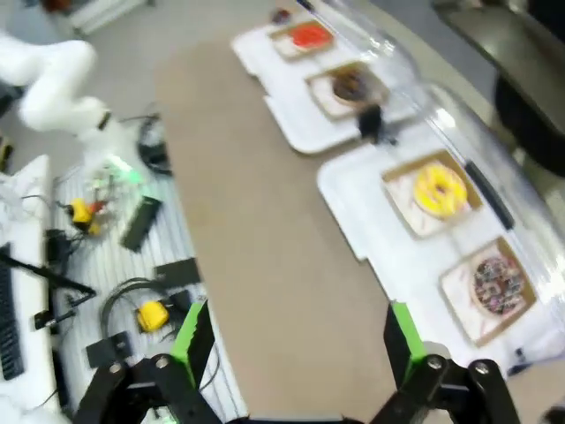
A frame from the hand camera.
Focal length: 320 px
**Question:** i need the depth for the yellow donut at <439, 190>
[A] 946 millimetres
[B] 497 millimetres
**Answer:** [B] 497 millimetres

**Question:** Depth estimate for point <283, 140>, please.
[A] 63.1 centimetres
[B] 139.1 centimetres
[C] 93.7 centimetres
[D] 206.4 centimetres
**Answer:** [A] 63.1 centimetres

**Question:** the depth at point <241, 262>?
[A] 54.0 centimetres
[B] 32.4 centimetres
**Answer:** [A] 54.0 centimetres

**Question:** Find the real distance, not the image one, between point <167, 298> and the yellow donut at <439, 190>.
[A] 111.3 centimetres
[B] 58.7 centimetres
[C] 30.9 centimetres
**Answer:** [B] 58.7 centimetres

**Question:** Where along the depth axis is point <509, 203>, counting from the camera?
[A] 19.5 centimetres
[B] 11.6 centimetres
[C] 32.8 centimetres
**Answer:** [C] 32.8 centimetres

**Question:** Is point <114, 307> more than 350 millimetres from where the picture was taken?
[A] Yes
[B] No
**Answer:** [A] Yes

